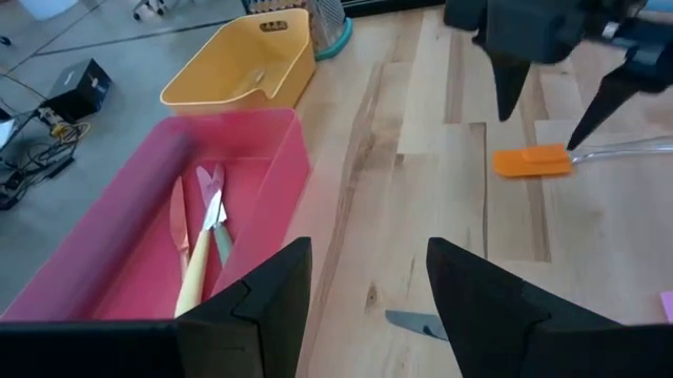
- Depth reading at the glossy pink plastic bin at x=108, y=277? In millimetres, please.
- roughly 342 mm
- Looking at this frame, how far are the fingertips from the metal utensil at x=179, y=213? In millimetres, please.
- roughly 325 mm
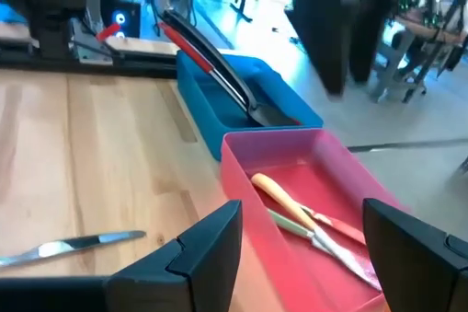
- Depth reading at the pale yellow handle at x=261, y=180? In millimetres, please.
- roughly 412 mm
